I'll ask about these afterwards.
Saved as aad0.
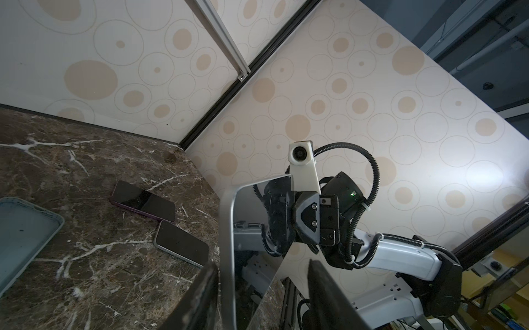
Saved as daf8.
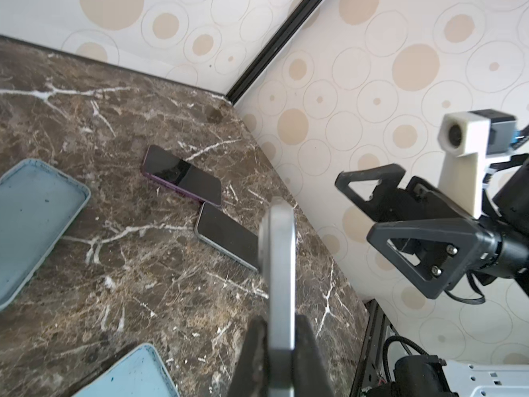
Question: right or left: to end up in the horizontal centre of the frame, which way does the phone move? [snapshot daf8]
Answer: right

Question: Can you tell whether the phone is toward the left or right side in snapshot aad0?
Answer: left

